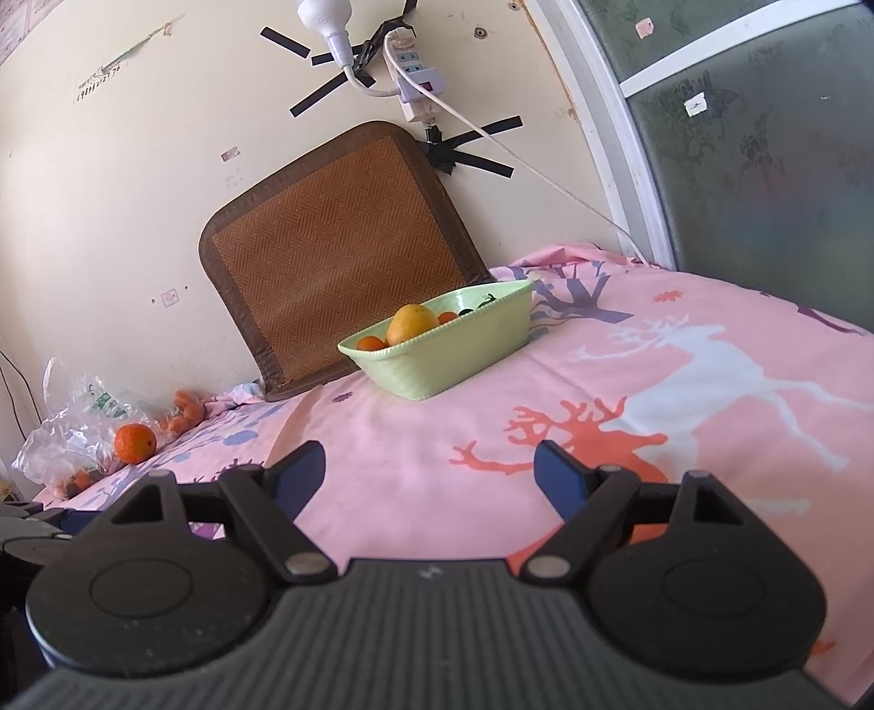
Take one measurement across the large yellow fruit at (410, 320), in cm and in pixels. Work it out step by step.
Real span ≈ 4.7 cm
Opposite edges: (387, 332), (431, 311)
Span in pixels = sqrt((431 - 387)^2 + (332 - 311)^2) = 49 px
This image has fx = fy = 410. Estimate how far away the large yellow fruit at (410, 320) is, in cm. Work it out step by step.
Distance = focal length * real span / span in pixels = 410 * 4.7 / 49 = 39.3 cm
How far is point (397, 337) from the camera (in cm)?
38.9
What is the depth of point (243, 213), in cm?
56.7
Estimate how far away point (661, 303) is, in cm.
33.2
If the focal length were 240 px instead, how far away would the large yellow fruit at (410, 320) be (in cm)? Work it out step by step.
Distance = focal length * real span / span in pixels = 240 * 4.7 / 49 = 23.0 cm
